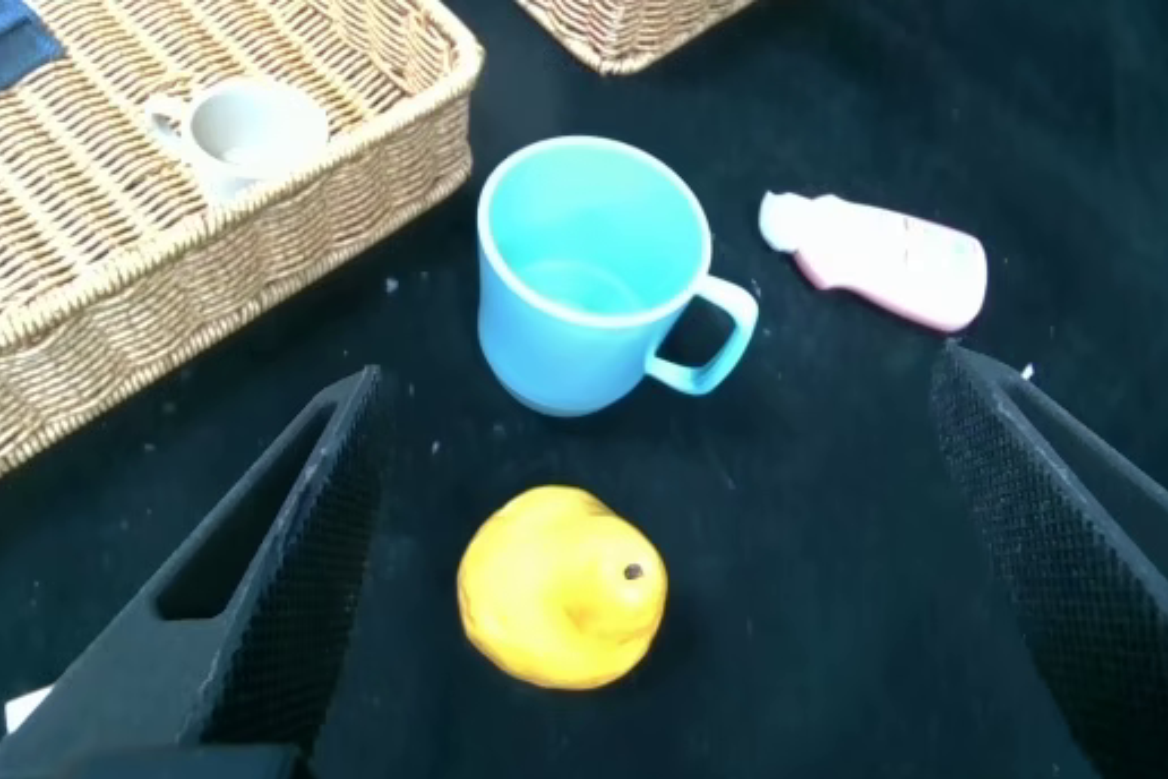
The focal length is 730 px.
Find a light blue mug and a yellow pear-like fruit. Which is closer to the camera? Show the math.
Light blue mug: pixel (594, 218), depth ≈ 29.4 cm
Yellow pear-like fruit: pixel (562, 569), depth ≈ 22.5 cm
Comparison: 22.5 < 29.4
Answer: yellow pear-like fruit
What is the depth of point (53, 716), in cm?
6.4
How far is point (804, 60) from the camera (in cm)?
45.2
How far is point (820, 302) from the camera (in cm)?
37.5
